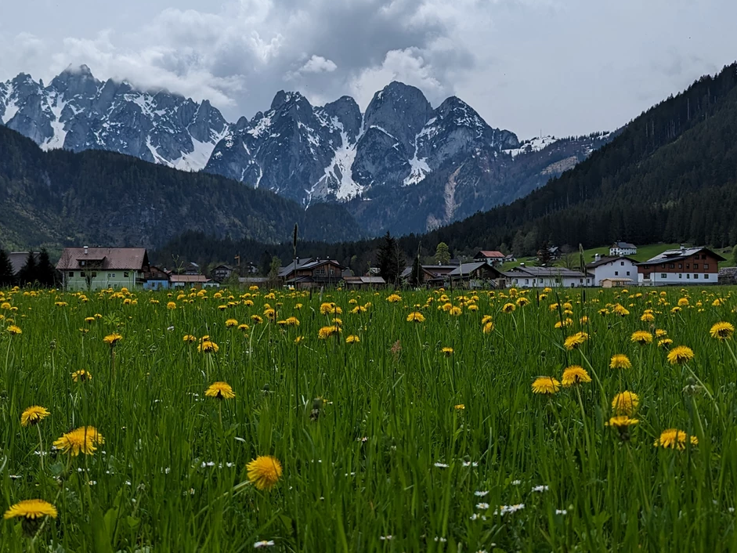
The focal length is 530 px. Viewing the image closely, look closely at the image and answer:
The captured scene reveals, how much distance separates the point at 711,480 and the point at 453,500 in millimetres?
685

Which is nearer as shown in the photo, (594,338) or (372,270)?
(594,338)

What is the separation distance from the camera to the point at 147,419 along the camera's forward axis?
6.67 ft

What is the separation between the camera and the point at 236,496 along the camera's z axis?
1.57 meters

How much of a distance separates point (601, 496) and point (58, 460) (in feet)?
5.88

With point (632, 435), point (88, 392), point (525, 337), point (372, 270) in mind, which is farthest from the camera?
point (372, 270)

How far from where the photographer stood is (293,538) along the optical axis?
1.35m

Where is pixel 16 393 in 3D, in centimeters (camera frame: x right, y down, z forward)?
(-171, 57, 254)

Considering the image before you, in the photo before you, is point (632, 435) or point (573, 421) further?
point (573, 421)

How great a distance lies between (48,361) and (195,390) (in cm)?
131

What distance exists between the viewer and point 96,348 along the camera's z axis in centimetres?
374

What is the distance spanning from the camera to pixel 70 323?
5.29 m

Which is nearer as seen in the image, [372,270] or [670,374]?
[670,374]

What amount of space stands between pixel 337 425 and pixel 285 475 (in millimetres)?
357

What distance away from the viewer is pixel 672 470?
4.80ft

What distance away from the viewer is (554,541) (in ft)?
4.08

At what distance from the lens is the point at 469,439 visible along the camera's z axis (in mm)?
2112

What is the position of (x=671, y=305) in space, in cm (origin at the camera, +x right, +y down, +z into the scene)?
(362, 35, 635)

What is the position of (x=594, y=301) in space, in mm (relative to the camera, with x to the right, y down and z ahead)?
(2911, 333, 6851)

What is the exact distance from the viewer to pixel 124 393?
8.12 feet

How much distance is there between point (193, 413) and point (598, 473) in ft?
5.08

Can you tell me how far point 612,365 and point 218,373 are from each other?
6.53ft

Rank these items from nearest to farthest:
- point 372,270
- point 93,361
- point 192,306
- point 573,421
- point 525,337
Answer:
point 573,421 < point 93,361 < point 525,337 < point 192,306 < point 372,270
